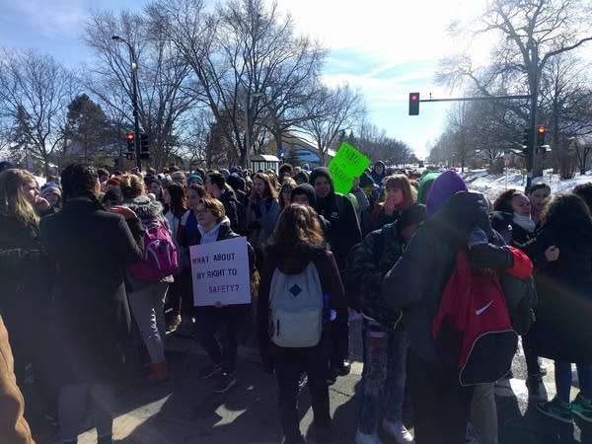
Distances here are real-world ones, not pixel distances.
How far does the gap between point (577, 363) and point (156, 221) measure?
3.84 metres

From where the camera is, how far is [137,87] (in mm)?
28359

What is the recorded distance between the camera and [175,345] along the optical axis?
4.70 metres

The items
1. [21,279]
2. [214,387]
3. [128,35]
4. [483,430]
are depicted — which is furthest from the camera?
[128,35]

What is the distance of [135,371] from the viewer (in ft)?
13.4

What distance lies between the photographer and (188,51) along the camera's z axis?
2645cm

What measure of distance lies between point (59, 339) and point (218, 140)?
42879mm

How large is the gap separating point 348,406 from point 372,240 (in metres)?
1.62

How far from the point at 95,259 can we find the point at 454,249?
7.21ft

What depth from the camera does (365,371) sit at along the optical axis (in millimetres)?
2881

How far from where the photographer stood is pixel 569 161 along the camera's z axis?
92.8 feet

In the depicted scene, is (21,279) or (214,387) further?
(214,387)

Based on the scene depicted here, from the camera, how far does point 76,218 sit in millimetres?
2553

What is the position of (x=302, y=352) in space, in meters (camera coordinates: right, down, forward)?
(0.04, 0.91, 2.73)

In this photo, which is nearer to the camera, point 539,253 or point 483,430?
point 483,430

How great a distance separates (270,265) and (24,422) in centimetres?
163

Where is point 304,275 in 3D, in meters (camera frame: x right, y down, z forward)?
(0.06, 0.37, 2.67)

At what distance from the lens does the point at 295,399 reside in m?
2.75

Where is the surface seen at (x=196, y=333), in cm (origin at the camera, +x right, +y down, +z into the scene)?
(-96, 107, 378)

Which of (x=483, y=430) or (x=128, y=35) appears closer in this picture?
(x=483, y=430)

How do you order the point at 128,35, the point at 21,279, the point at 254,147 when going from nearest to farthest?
1. the point at 21,279
2. the point at 128,35
3. the point at 254,147

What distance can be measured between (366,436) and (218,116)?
28204 millimetres

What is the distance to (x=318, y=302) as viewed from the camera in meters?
2.65
